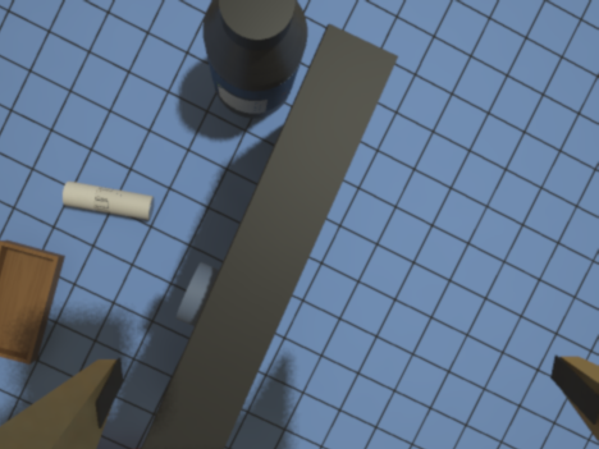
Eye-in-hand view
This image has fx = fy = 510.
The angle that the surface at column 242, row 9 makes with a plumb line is 90 degrees.
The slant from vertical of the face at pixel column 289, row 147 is 90 degrees.
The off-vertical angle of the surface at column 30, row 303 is 90 degrees.
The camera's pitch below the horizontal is 84 degrees.
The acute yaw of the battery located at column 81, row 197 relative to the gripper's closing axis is 10 degrees.
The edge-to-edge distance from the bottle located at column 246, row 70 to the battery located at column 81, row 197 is 69 millimeters.
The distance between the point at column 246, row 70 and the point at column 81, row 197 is 128 millimeters.
